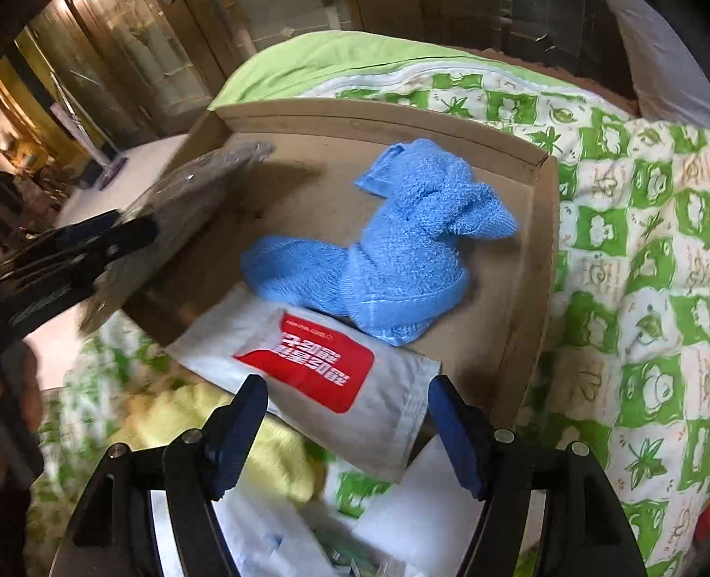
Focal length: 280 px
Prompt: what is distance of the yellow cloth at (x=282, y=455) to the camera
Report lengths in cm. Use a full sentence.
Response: Relative to the camera, the yellow cloth at (x=282, y=455) sits at a depth of 12.5 cm.

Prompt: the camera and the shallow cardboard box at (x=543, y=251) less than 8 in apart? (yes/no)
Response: Yes.

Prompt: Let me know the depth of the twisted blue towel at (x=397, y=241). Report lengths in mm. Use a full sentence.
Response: The twisted blue towel at (x=397, y=241) lies at roughly 133 mm from the camera.

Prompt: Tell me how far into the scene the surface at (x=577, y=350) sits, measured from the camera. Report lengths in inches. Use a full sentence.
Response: The surface at (x=577, y=350) lies at roughly 4.8 in from the camera.

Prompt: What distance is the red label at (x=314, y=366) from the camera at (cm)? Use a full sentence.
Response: The range from the camera to the red label at (x=314, y=366) is 12.9 cm.

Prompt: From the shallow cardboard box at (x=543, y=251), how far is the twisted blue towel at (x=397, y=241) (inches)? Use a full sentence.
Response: The shallow cardboard box at (x=543, y=251) and the twisted blue towel at (x=397, y=241) sit about 3.4 in from each other.

